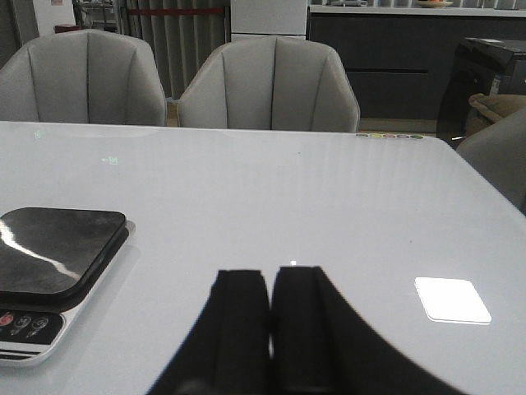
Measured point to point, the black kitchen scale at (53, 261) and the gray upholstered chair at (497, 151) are 71.6 centimeters apart.
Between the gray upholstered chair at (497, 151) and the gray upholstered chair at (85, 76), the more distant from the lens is the gray upholstered chair at (85, 76).
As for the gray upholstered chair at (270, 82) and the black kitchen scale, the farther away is the gray upholstered chair.
